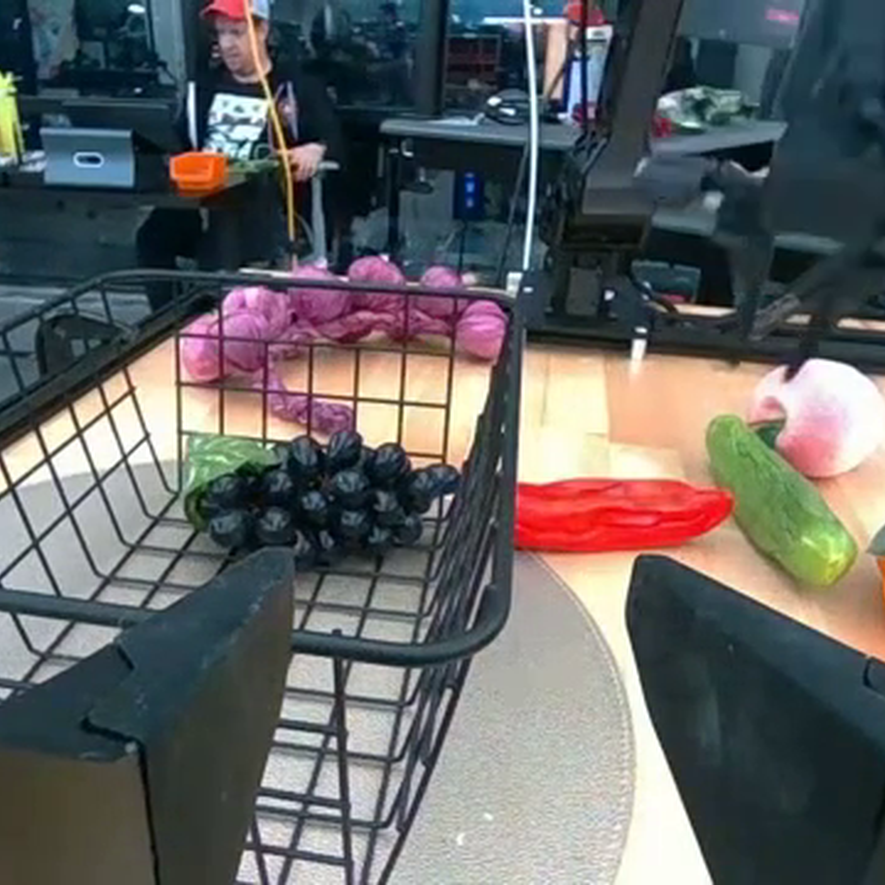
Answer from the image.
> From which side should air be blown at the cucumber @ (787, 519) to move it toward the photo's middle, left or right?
Right
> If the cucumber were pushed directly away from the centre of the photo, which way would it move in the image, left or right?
Right
